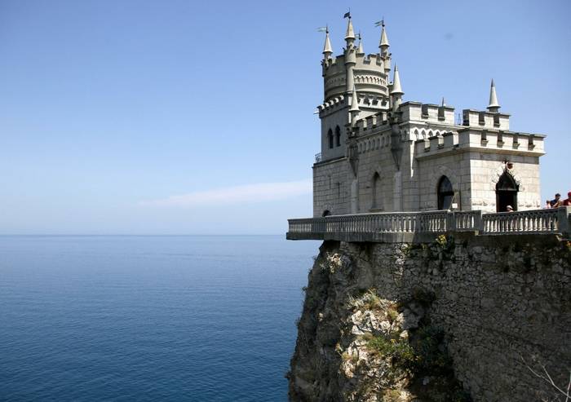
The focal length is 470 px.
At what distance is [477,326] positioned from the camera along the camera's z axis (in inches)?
719

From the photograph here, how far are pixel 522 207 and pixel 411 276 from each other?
720 cm

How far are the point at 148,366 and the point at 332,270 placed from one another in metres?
23.5

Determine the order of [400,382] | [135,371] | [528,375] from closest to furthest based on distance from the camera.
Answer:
[528,375], [400,382], [135,371]

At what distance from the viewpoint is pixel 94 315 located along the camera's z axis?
199 feet

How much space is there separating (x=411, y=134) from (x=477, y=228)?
8.42m

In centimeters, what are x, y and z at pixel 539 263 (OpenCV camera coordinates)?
(837, 207, 1560)

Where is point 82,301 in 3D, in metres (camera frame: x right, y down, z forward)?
(-30.16, 14.93, 70.50)

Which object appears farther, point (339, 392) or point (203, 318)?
point (203, 318)

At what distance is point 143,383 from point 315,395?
17181mm

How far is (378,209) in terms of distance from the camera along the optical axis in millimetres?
28656

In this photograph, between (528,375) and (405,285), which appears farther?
(405,285)

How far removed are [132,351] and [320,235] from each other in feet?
87.4

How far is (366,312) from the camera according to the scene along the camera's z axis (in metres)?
22.7

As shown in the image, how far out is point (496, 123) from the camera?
85.0 ft

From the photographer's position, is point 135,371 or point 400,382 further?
point 135,371

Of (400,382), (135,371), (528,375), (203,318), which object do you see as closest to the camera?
(528,375)

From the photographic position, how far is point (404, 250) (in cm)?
2206

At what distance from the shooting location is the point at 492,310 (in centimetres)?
1753

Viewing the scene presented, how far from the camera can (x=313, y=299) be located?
98.1ft

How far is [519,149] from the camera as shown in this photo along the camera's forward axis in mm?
23438

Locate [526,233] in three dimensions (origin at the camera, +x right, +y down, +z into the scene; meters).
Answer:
(8.24, 1.12, 16.20)

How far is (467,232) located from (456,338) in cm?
439
